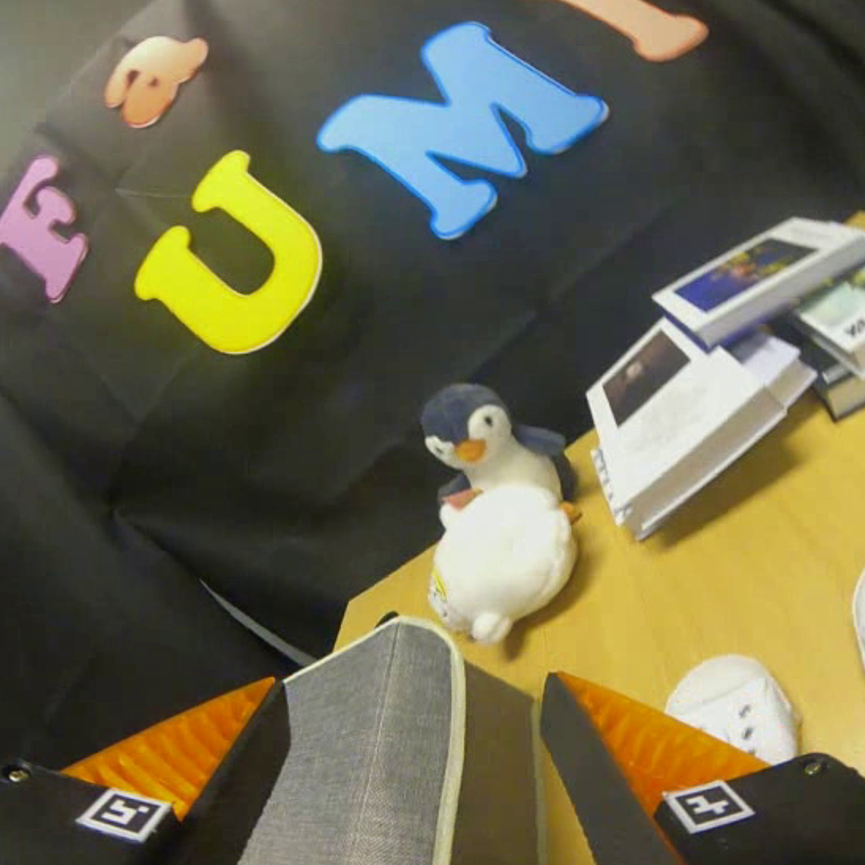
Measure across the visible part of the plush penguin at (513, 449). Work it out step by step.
Actual size ≈ 16.3 cm
Edges: (425, 441), (564, 455)
Size in pixels = √((564 − 425)² + (455 − 441)²) = 140 px
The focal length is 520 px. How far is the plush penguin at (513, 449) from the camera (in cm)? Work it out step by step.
Depth = focal length × actual size / size in pixels = 520 × 16.3 / 140 = 60.5 cm
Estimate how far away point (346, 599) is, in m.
1.077
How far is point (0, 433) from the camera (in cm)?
83.3
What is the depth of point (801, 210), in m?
0.519
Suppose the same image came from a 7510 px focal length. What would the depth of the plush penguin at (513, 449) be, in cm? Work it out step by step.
Depth = focal length × actual size / size in pixels = 7510 × 16.3 / 140 = 874.4 cm
